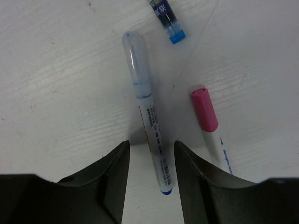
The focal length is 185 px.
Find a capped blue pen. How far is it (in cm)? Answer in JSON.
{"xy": [151, 126], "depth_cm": 13.8}
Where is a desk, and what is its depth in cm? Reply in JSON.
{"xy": [51, 93], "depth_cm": 14.3}
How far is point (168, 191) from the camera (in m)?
0.162
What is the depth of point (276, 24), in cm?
11.2
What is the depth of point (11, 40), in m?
0.129
